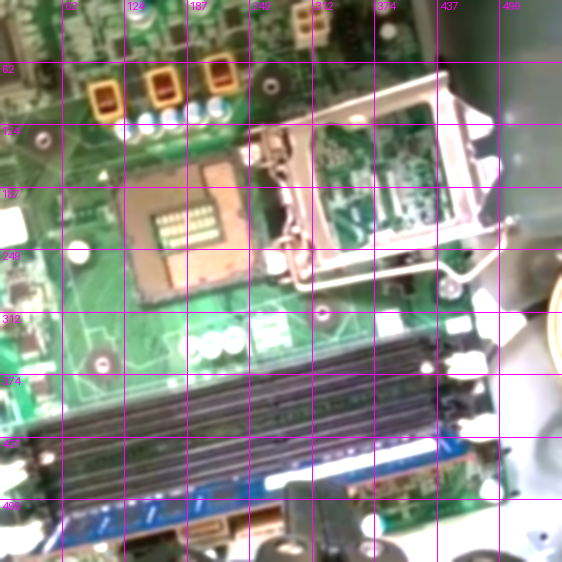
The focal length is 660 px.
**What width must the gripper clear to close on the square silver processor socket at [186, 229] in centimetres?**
4.0 cm

